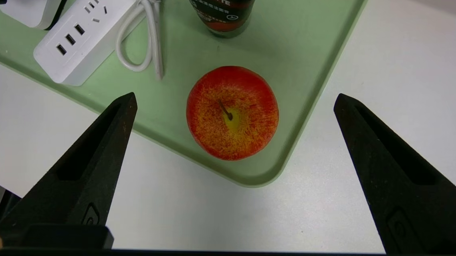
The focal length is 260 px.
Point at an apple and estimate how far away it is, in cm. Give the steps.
Pixel: (232, 104)
Edge pixels: (211, 71), (252, 154)
Apparent span = sqrt((252 - 211)^2 + (154 - 71)^2) = 93 px
Physical span: about 7.3 cm
Distance = focal length * physical span / apparent span = 260 * 7.3 / 93 = 20.4 cm
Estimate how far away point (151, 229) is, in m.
0.287
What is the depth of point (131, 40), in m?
0.280
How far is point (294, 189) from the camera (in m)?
0.261
